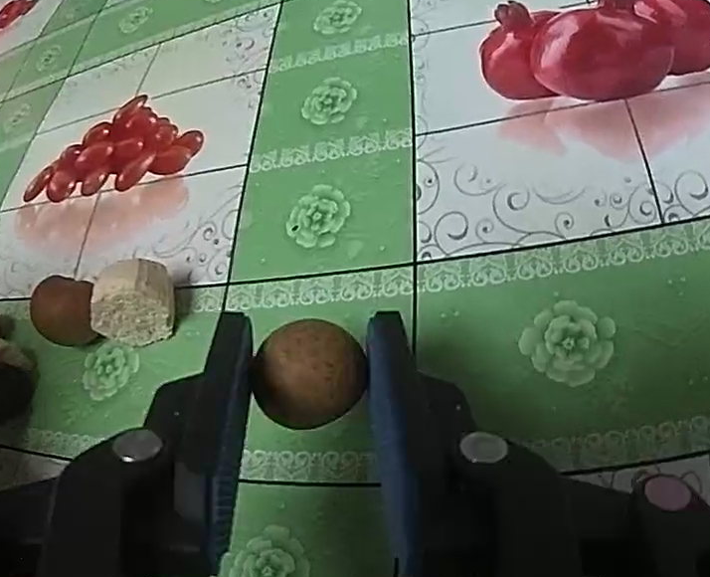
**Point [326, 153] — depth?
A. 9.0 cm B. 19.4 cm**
B.

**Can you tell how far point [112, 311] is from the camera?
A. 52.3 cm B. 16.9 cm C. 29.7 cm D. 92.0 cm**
B.

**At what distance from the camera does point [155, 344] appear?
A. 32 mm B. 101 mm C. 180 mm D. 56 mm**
C.

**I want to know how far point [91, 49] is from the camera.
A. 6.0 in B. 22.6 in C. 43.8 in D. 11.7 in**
D.

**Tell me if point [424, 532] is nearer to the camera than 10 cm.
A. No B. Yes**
B.

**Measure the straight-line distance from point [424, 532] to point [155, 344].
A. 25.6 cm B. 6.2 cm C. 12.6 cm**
C.

